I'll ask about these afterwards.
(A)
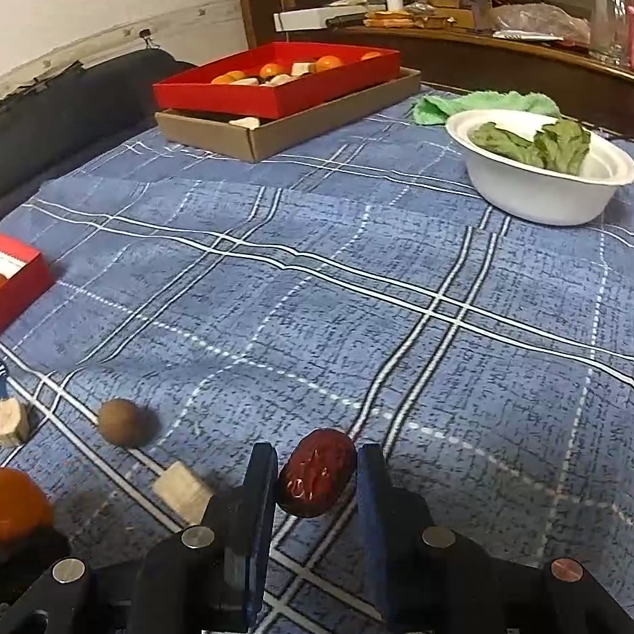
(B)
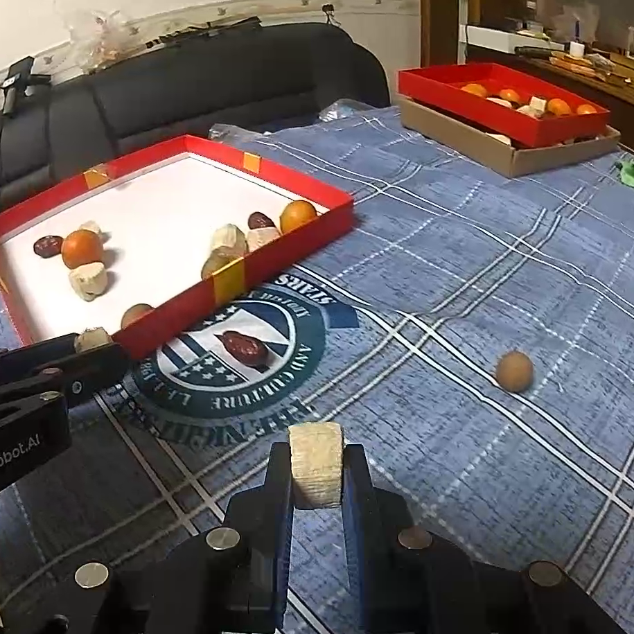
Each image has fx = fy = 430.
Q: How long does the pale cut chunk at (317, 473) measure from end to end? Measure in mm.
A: It comes to about 23 mm.
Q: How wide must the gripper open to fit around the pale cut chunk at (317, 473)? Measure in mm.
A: Close to 13 mm.
